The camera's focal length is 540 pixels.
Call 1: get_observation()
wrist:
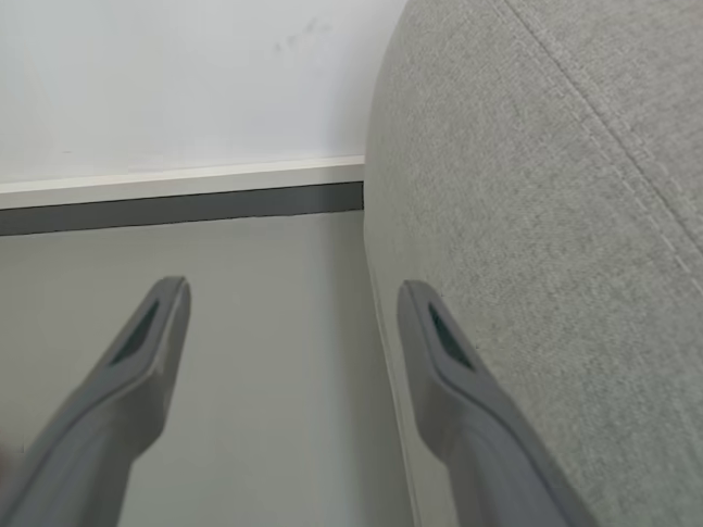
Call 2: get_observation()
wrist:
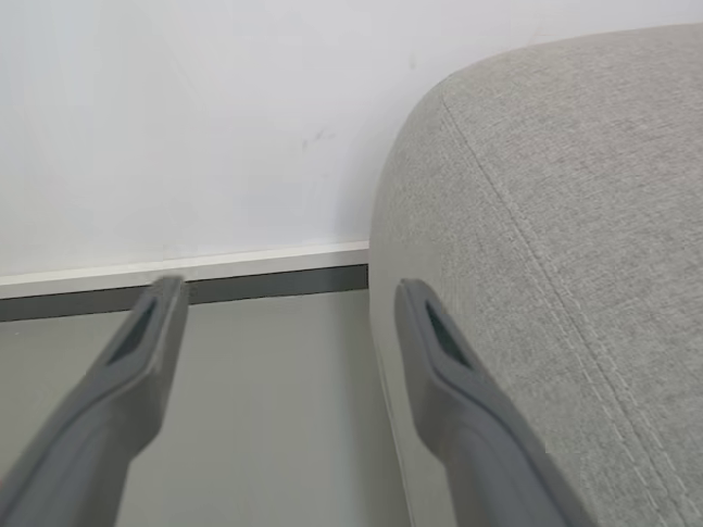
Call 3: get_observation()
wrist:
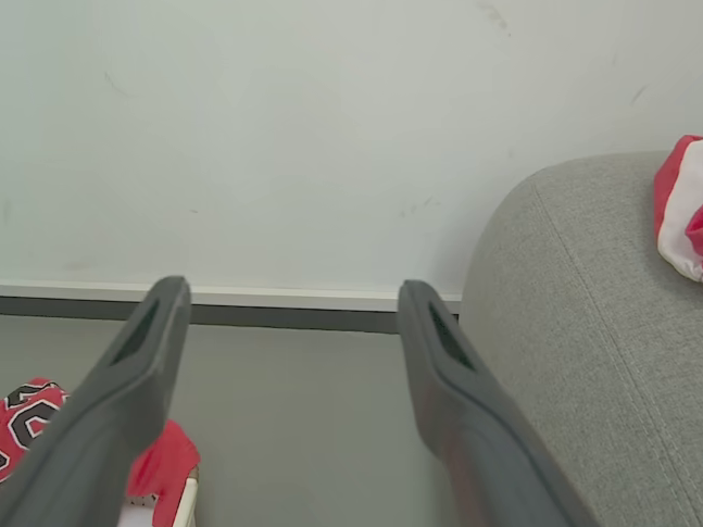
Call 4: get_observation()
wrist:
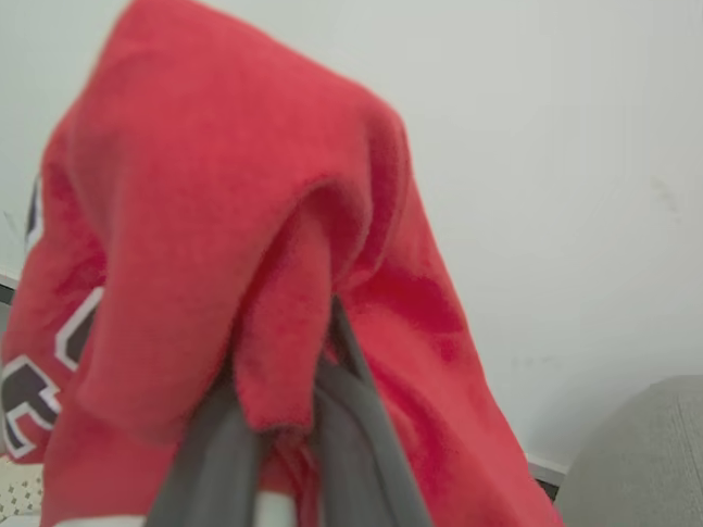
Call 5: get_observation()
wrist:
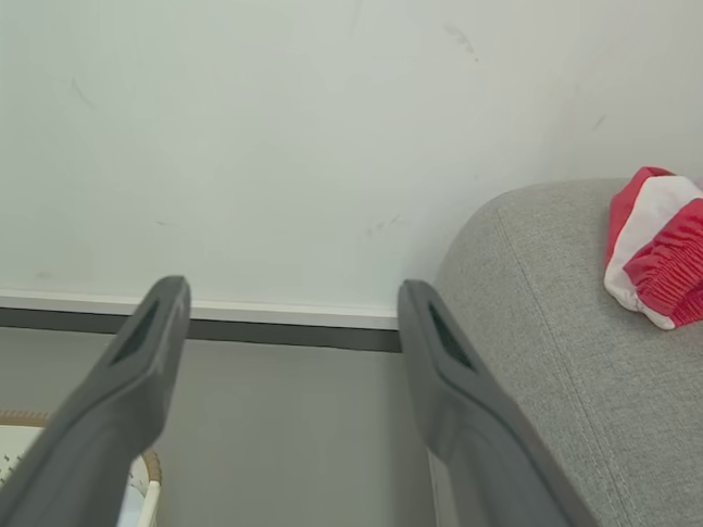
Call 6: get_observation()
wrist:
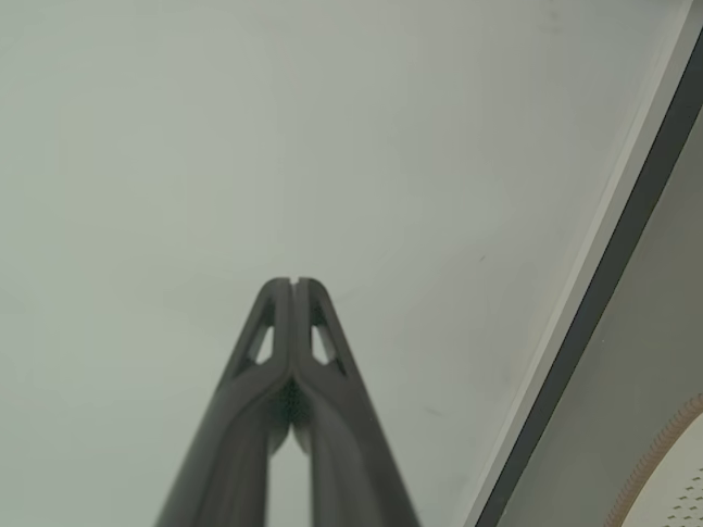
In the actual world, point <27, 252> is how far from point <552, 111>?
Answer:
24 inches
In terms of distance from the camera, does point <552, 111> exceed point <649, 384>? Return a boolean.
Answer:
False
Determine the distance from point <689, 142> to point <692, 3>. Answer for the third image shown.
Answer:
10 inches
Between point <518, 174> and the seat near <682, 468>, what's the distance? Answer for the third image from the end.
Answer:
12 inches
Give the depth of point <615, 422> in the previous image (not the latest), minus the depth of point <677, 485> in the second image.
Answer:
5 inches
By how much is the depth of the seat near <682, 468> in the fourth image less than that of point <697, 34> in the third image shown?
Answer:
7 inches
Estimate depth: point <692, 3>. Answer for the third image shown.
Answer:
21 inches
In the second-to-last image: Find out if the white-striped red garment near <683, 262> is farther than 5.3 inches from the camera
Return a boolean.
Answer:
True
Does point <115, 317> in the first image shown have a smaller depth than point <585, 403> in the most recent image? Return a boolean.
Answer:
True
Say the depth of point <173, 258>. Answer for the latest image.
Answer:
24 inches
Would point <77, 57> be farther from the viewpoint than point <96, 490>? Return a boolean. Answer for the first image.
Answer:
True
